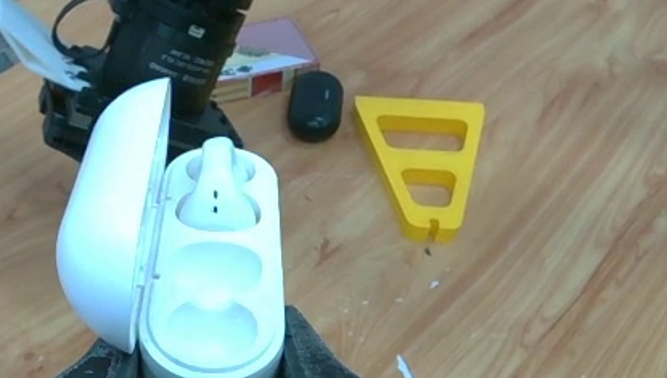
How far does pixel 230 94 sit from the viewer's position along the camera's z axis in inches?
21.13

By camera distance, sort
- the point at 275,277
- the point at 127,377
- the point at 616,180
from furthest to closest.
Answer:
1. the point at 616,180
2. the point at 275,277
3. the point at 127,377

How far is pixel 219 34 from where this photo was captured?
329 mm

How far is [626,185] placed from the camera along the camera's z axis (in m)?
0.53

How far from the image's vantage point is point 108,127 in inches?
4.72

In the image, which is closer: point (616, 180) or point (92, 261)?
point (92, 261)

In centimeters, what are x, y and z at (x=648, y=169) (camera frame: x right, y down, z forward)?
(22.2, -1.2, 54.1)

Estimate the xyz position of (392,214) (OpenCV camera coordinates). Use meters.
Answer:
(0.038, 0.018, 0.482)

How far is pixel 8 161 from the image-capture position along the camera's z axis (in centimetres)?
47.5

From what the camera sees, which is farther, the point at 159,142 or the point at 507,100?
the point at 507,100

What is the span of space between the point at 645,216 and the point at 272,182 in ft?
1.42

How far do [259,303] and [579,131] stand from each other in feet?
1.61

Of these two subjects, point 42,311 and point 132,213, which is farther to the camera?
point 42,311

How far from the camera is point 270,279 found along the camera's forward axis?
0.12 m

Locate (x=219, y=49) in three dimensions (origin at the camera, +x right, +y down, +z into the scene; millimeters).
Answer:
(-56, -67, 334)

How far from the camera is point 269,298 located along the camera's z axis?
11.5 centimetres

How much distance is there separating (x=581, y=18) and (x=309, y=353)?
61.8cm

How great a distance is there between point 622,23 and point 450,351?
38.9cm

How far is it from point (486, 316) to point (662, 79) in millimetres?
296

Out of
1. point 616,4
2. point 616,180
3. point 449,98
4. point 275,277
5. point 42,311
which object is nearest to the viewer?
point 275,277

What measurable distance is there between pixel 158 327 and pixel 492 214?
1.346 feet

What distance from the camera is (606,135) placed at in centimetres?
56.0

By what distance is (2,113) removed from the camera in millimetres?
506
